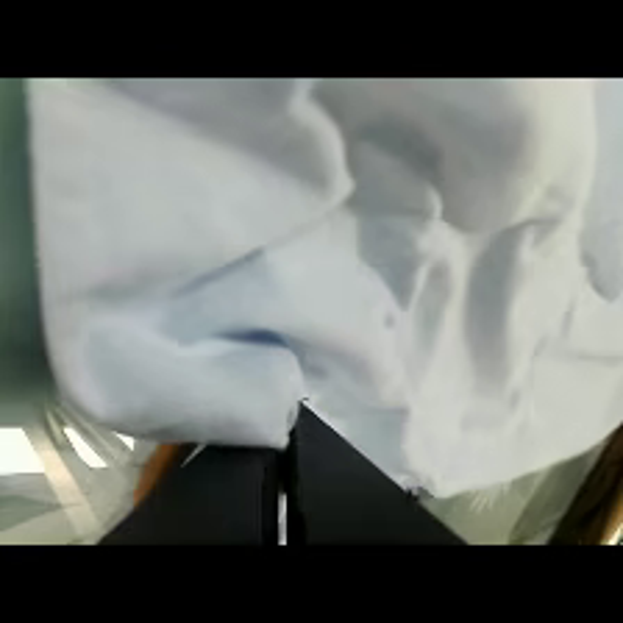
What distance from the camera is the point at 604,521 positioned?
0.744 metres

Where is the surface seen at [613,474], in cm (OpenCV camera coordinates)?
(35.7, 16.8, 73.9)

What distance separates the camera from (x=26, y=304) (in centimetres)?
13.5

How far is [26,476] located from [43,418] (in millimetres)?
16

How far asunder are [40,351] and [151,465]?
5.5 cm

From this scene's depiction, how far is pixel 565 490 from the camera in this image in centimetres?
67.6

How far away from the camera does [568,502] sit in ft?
2.342

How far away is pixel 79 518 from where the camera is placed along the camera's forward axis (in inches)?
6.81

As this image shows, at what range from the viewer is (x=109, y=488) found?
0.177 meters

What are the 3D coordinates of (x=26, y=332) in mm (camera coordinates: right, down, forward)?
(-55, 2, 138)

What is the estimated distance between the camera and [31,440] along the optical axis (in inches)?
5.98

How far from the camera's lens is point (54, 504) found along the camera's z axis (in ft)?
0.541

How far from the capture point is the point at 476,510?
1.519 ft

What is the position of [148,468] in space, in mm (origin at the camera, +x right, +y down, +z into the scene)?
(-39, 41, 185)
